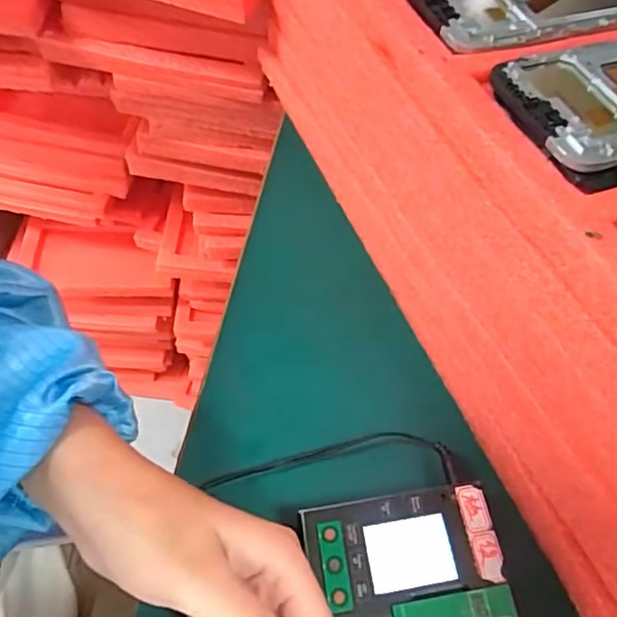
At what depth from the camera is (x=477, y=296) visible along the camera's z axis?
0.29 meters

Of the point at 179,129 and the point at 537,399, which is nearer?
the point at 537,399

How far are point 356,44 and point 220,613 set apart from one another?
29.6 cm

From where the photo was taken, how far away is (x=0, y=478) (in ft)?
0.76

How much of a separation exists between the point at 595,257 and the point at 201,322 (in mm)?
731

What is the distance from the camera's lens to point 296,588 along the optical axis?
21.9 centimetres

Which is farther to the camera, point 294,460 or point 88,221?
point 88,221

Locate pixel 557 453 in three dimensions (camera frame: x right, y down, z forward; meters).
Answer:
(0.122, 0.071, 0.266)

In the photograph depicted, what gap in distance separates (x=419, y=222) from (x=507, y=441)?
0.13 meters

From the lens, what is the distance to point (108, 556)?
0.701ft

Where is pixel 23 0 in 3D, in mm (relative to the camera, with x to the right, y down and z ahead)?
(-243, -265, 501)

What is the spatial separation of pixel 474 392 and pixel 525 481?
0.06 meters

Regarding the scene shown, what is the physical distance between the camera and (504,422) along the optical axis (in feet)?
0.99

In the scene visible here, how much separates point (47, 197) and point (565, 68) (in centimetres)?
68.2

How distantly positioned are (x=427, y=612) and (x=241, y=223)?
0.54 m

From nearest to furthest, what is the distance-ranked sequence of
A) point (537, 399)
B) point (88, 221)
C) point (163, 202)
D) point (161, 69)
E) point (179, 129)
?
point (537, 399) → point (161, 69) → point (179, 129) → point (88, 221) → point (163, 202)

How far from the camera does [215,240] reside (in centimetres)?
71.8

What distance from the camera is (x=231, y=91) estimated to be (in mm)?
531

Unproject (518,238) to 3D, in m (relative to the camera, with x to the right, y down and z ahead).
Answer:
(0.090, -0.030, 0.231)

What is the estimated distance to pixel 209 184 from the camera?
0.67 m

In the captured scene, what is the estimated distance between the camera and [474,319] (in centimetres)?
30.0

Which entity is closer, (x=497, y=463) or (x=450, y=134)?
(x=450, y=134)

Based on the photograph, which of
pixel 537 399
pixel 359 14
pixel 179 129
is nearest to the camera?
pixel 537 399
